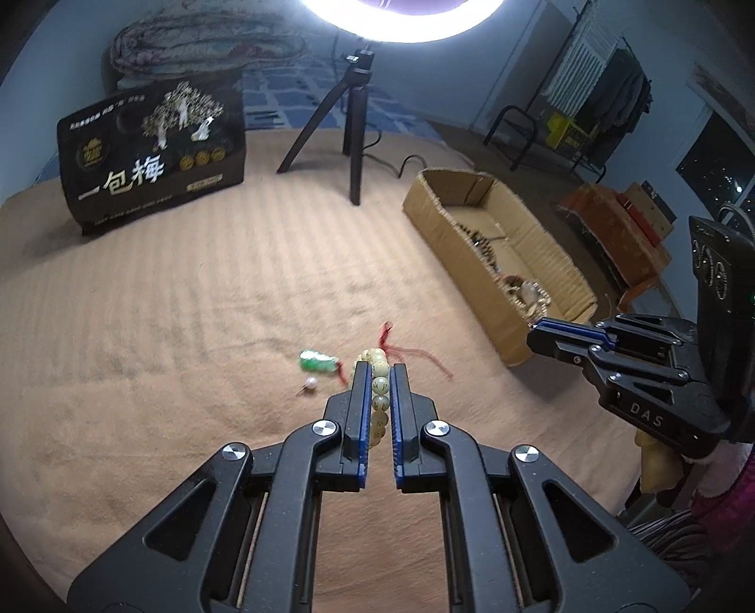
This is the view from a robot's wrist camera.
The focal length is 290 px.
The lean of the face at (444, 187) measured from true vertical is 7 deg.
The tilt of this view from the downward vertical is 38 deg.
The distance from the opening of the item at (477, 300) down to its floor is 57 mm.
